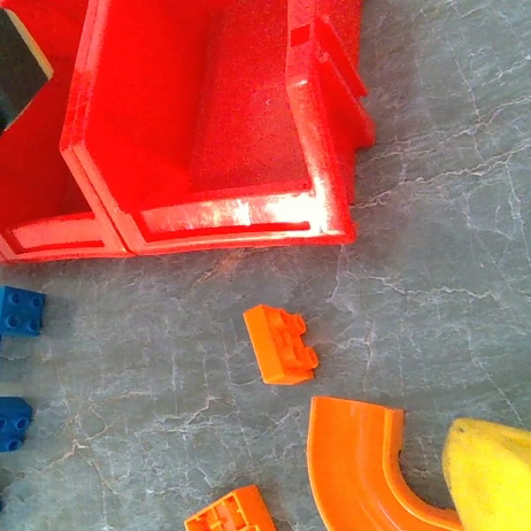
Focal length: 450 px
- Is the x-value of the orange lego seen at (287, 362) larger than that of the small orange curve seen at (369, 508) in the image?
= no
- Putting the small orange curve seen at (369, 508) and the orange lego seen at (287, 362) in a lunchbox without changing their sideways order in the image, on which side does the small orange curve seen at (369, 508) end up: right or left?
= right
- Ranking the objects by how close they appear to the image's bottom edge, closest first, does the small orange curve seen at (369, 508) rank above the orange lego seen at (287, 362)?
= yes
